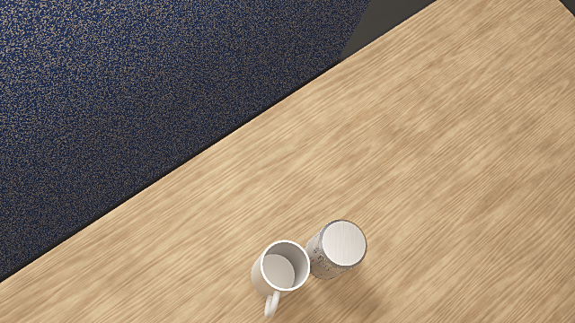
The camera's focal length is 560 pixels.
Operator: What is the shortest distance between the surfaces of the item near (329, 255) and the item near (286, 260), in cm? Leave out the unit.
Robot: 1.7
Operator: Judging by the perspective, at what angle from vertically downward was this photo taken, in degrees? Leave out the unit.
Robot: 24
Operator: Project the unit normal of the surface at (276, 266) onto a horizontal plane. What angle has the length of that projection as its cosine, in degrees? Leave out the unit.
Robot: 90
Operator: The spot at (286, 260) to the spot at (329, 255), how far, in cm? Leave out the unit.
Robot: 11.4
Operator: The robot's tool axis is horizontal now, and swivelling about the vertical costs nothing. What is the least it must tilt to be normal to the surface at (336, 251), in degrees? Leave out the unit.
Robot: 90
